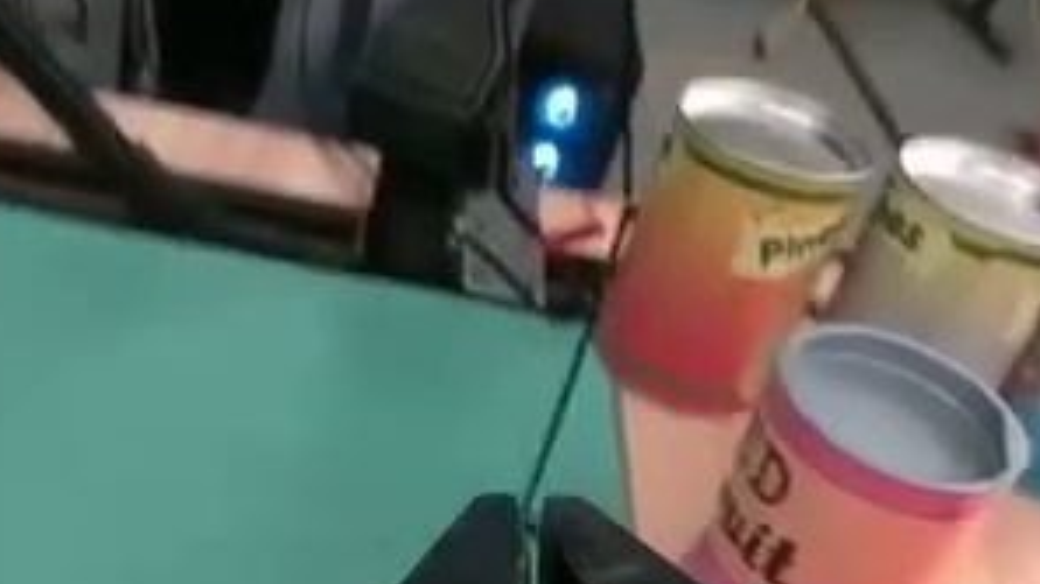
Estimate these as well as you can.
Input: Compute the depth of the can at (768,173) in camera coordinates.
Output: 34.6 centimeters
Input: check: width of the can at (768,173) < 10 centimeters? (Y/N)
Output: Y
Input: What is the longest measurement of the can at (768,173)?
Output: 11.3 centimeters
